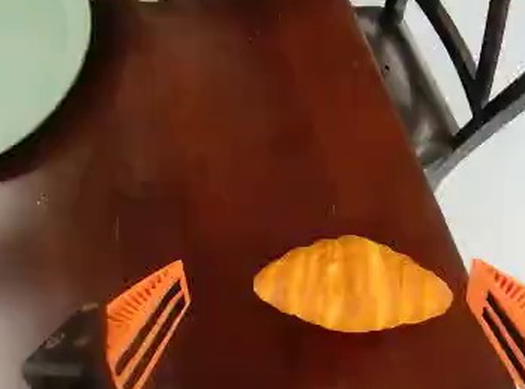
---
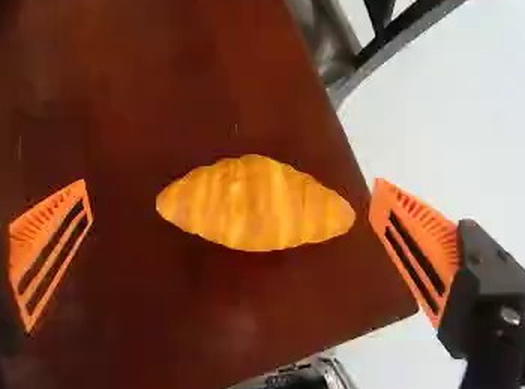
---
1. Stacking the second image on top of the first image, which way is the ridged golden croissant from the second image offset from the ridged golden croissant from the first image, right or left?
Left
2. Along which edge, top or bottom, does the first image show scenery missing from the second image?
Top
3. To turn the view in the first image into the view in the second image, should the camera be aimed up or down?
Down
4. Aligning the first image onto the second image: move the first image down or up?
Up
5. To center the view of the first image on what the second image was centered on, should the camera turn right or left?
Right
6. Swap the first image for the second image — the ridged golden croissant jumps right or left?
Left
